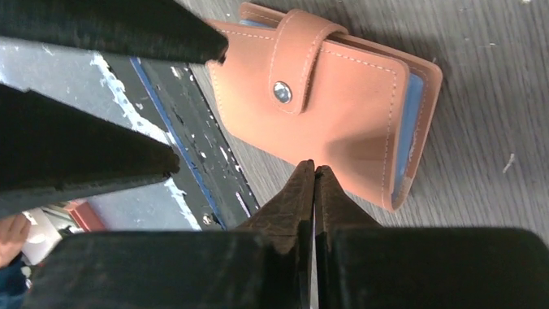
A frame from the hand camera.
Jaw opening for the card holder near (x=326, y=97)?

9.7 cm

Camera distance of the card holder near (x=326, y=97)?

14.2 cm

